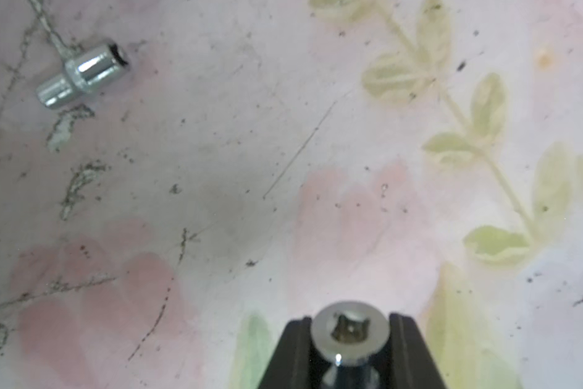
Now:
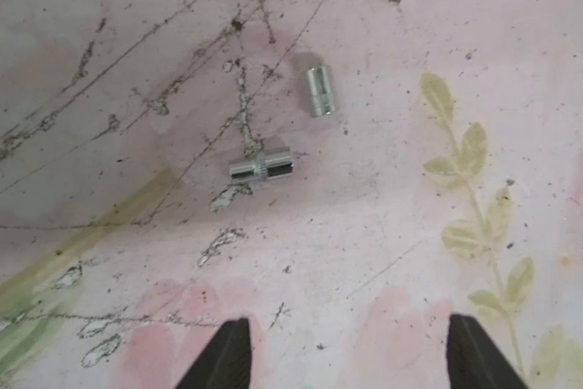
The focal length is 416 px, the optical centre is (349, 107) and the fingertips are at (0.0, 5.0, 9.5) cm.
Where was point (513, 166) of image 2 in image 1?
out of view
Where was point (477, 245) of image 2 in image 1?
[415, 80]
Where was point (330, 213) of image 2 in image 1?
[204, 104]
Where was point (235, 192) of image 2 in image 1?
[73, 119]
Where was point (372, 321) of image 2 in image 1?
[305, 214]
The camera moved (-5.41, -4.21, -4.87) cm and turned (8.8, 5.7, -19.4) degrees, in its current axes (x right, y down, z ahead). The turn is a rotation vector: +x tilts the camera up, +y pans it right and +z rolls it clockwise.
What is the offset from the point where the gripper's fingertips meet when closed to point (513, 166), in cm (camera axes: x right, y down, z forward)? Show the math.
In image 1: out of view, so can't triangulate
Estimated depth ≈ 20.4 cm
Right of the camera ≈ 8.1 cm
Down from the camera ≈ 2.7 cm
Offset = (right, down, depth) − fingertips = (8.1, 2.7, 20.4) − (0.0, 5.0, 9.5) = (8.1, -2.3, 10.9) cm
Between the fingers? no
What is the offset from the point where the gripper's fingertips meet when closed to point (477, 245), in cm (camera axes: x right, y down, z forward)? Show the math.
In image 1: (415, 80)
Lens distortion: small
Without the rotation = (415, 80) rotated by (-8.8, -5.7, 19.4) degrees = (368, 159)
Shift in x = 368 − 477 = -109 px
Pixels from centre = 368 − 349 = 19 px
Depth = (focal length × move right − pixels from centre × move ahead) / shift = (416 × (-5.41) − 19 × (-4.87)) / (-109) = (-2250.56 − (-92.53)) / (-109) = -2158.03 / (-109) = 19.8 cm
Right of the camera ≈ 6.1 cm
Down from the camera ≈ 6.1 cm
Offset = (right, down, depth) − fingertips = (6.1, 6.1, 19.8) − (0.0, 5.0, 9.5) = (6.1, 1.1, 10.3) cm
Between the fingers? no
